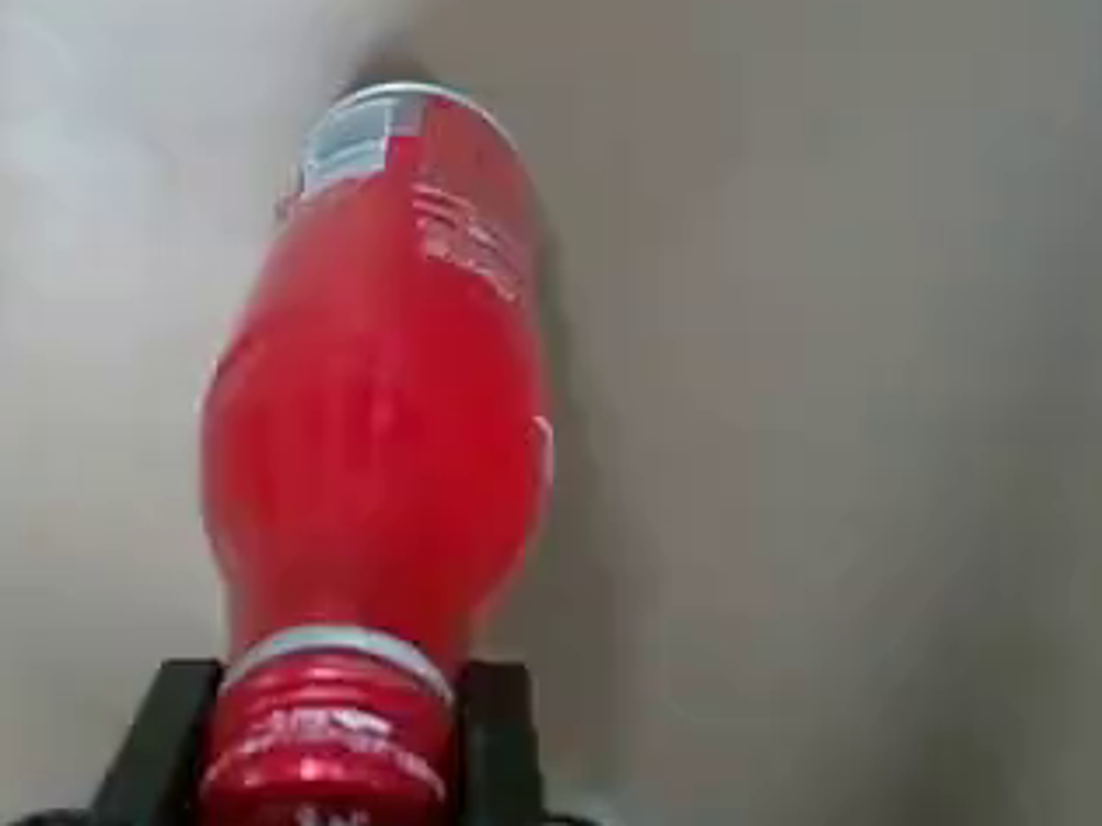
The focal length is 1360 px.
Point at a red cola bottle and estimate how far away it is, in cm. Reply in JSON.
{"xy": [379, 435], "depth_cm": 17.7}
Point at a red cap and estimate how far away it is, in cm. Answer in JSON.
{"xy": [323, 820], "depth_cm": 13.1}
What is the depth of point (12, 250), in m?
0.325
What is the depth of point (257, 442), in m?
0.182
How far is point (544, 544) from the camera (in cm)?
35.0
